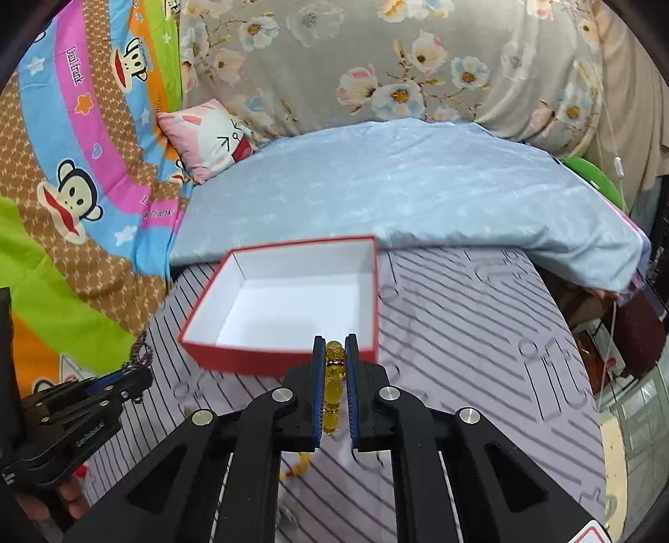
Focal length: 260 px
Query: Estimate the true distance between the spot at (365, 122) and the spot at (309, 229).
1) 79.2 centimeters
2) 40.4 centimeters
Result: 1)
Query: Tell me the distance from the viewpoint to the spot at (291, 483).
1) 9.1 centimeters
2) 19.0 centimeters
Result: 2)
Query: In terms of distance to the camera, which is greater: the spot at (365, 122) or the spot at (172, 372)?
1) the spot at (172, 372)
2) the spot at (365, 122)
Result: 2)
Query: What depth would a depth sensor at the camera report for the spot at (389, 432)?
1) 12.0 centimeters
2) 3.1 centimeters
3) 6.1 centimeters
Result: 3)
